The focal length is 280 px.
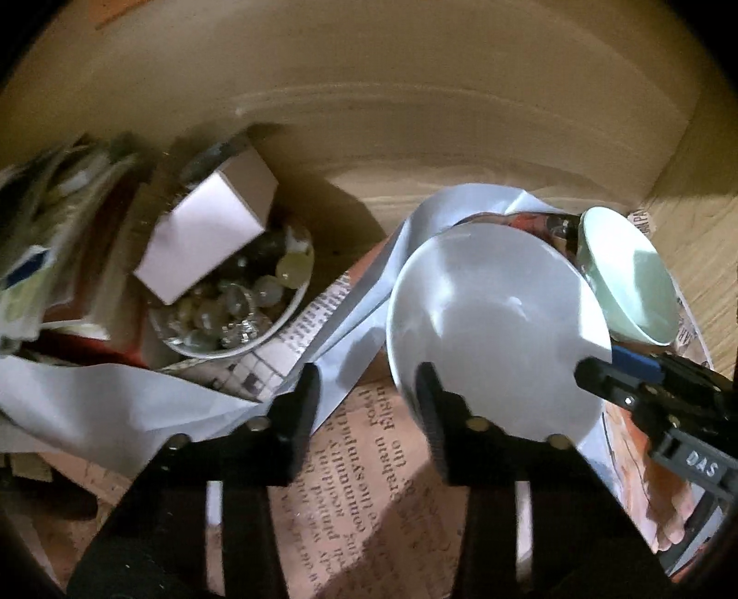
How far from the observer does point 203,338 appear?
128 mm

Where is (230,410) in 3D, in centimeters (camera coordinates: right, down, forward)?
(-7.5, 6.2, 13.3)

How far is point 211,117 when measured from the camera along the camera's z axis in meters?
0.118

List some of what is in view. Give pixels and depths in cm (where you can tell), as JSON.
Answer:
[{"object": "newspaper", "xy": [369, 484], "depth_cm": 13.1}, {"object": "wooden wall", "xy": [369, 115], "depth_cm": 14.2}, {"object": "white paper sheet", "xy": [116, 406]}, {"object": "pale green bowl", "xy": [627, 277]}, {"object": "white box", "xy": [208, 235], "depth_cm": 10.4}, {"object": "white bowl", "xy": [498, 323], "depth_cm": 17.2}]

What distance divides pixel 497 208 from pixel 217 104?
226 millimetres

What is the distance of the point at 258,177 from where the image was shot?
0.129m

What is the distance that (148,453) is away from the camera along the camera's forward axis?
4.31 inches

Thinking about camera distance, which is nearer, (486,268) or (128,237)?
(128,237)

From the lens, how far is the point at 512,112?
0.474 feet

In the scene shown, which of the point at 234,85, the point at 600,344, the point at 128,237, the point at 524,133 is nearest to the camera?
the point at 128,237

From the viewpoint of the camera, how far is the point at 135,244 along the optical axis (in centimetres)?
8.2

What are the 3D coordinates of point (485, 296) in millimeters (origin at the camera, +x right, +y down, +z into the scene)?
(77, -1, 174)

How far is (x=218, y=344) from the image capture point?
130 mm

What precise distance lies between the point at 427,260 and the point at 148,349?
0.548 feet

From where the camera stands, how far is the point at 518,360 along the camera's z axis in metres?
0.160

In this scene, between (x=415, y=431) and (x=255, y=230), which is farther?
(x=415, y=431)

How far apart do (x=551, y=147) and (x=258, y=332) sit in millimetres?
251

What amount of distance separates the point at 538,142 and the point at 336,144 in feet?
0.509
